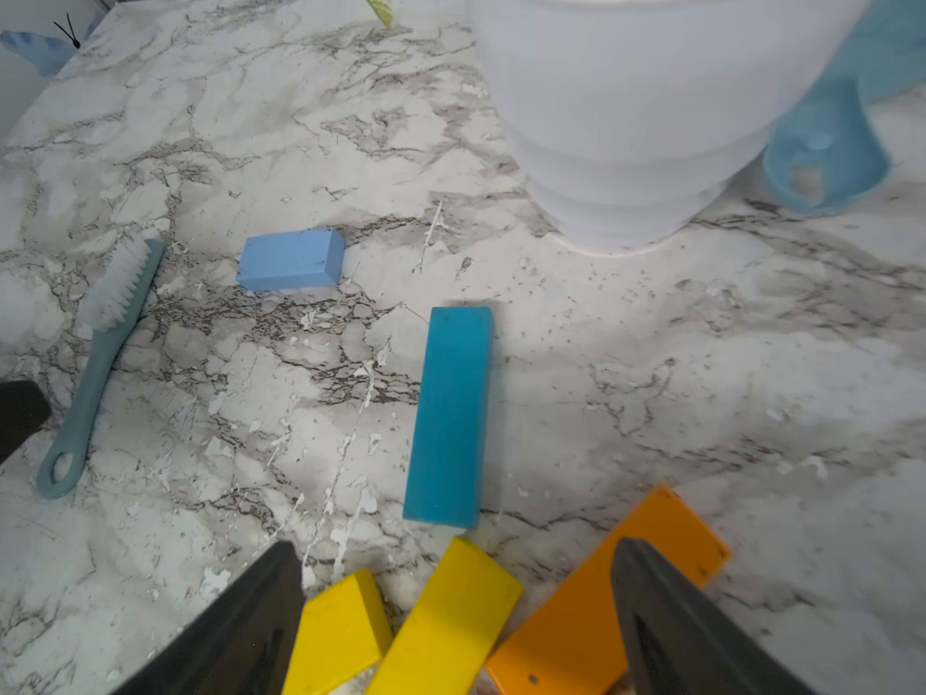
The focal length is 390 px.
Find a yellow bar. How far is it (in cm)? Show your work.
Pixel: (447, 635)
Opposite edges: (410, 614), (487, 656)
Apparent size = sqrt((487 - 410)^2 + (656 - 614)^2) = 88 px
True size: about 3.1 cm
Depth = focal length * true size / apparent size = 390 * 3.1 / 88 = 13.7 cm
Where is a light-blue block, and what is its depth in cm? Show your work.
Pixel: (293, 259)
Opposite edges: (239, 264), (343, 255)
Apparent size = sqrt((343 - 239)^2 + (264 - 255)^2) = 104 px
True size: about 6.4 cm
Depth = focal length * true size / apparent size = 390 * 6.4 / 104 = 24.0 cm
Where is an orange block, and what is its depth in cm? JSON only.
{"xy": [563, 655], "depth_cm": 13.6}
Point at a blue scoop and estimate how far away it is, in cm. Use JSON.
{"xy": [825, 160], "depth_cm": 15.0}
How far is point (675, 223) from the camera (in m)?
0.172
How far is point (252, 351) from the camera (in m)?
0.227
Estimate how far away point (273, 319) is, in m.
0.231
